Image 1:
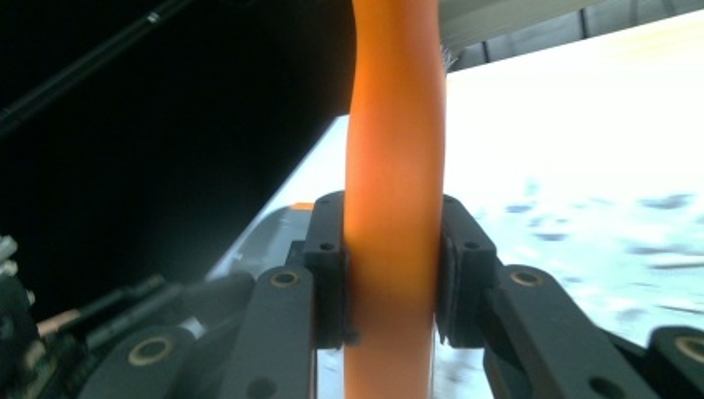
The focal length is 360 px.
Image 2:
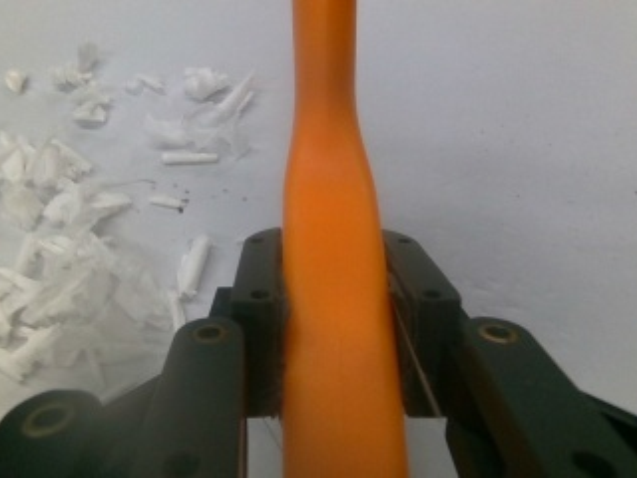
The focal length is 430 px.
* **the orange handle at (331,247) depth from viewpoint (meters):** 0.086
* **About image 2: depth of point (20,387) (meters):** 0.153
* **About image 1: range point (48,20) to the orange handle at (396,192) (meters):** 0.562
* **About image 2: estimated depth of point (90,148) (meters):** 0.214
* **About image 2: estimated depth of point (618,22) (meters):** 0.239
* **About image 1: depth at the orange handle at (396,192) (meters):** 0.080
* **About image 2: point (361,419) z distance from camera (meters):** 0.072
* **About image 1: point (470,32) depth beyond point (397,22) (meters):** 1.405
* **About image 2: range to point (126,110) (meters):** 0.227
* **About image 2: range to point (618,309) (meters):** 0.161
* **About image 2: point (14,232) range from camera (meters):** 0.186
